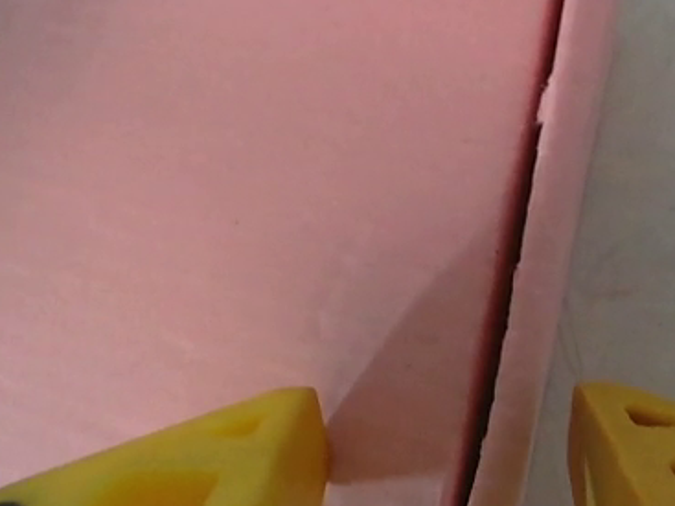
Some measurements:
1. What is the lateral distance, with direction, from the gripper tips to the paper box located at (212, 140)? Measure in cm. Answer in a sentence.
The off-center distance of the paper box from the gripper centerline is 3.3 centimetres to the left.
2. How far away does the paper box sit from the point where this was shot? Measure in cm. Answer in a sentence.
Looking through the camera, the paper box is about 10.3 centimetres away.
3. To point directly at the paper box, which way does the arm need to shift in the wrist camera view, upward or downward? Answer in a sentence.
From the wrist cam's viewpoint, getting the tool on the paper box means going up.
